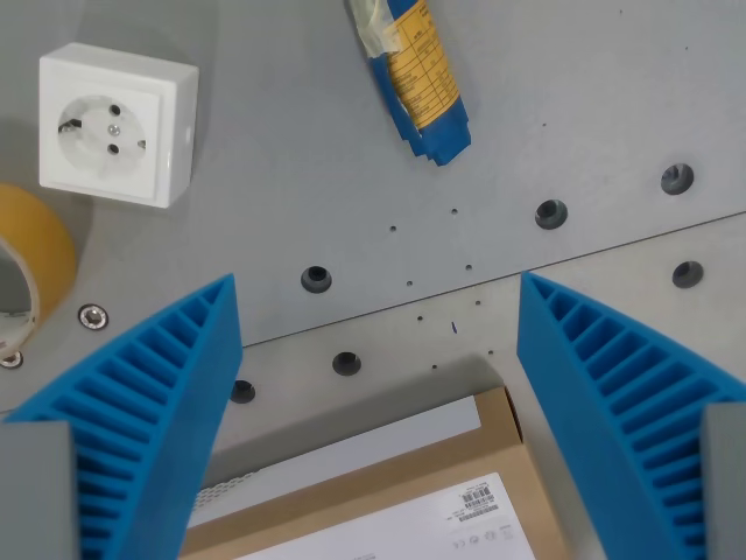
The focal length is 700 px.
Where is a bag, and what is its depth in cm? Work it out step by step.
Pixel: (417, 76)
Opposite edges: (379, 88), (449, 63)
Size in the image = √((449 - 379)² + (88 - 63)²) = 74 px
Real size ≈ 3.6 cm
Distance from the camera = focal length · real size / size in the image = 700 · 3.6 / 74 = 34.1 cm
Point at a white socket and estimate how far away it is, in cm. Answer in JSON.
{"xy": [114, 123], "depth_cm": 34.2}
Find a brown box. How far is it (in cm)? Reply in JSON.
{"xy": [464, 475], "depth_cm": 39.9}
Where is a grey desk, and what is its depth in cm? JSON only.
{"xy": [291, 165], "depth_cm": 38.7}
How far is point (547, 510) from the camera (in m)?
0.41
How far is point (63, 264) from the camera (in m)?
0.39
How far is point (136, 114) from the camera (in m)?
0.33
